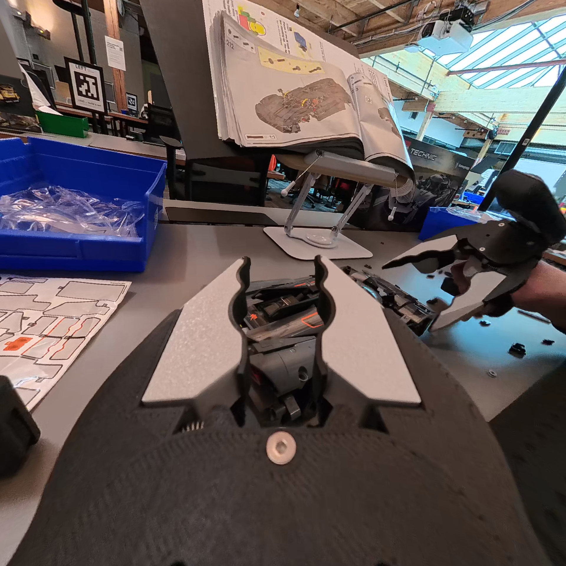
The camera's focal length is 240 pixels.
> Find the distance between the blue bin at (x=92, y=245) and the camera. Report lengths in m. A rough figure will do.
0.26 meters
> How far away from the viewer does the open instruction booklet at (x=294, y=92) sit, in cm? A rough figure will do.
39 centimeters
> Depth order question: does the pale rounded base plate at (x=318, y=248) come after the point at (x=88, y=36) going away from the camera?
no
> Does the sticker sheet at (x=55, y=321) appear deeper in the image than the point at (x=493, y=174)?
no
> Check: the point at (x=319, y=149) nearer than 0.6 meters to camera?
yes
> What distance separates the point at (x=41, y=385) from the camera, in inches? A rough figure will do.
7 inches
